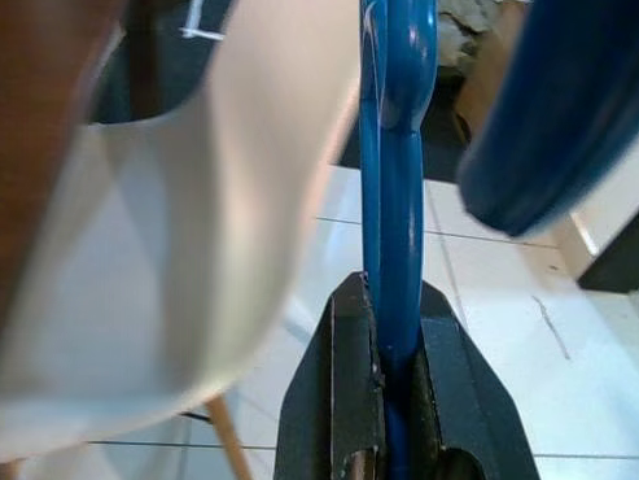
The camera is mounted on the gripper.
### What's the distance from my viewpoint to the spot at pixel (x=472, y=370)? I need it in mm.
73 mm

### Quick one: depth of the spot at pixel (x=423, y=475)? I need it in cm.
7.0 cm

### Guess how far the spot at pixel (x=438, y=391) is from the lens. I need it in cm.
7.0 cm

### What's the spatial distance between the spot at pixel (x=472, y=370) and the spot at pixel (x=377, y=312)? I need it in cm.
1.6 cm

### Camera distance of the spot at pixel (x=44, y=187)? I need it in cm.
26.9 cm

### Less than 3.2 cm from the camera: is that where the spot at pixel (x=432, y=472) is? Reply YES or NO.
NO

